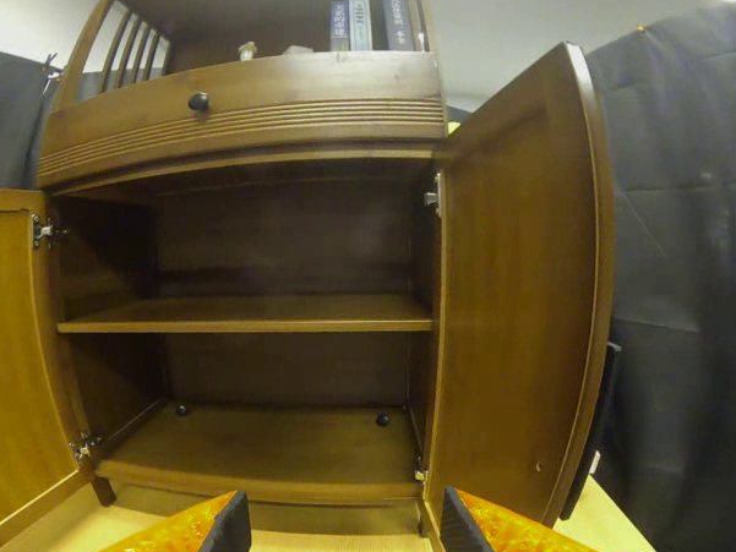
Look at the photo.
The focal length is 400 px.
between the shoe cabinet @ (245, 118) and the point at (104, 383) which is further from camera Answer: point at (104, 383)
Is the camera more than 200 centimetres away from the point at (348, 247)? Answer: Nope.
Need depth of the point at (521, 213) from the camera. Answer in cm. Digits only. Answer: 22.6
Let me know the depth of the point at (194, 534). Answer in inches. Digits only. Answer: 3.5
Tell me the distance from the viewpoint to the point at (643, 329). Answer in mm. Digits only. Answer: 837
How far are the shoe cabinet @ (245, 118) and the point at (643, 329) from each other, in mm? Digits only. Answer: 1022
